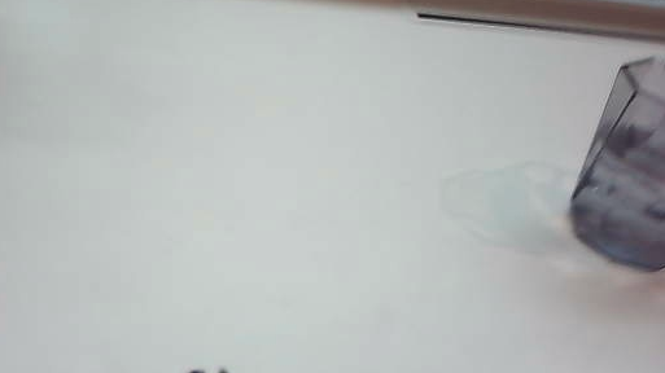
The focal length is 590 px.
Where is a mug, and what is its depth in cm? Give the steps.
Location: (630, 170)
Edge pixels: (619, 70), (619, 263)
Size in pixels = 263 - 70 = 193 px
Real size: about 11.1 cm
Depth = focal length * real size / size in pixels = 590 * 11.1 / 193 = 33.9 cm
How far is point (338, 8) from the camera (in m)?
0.66
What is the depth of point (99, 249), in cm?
31.5
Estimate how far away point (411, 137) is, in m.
0.44
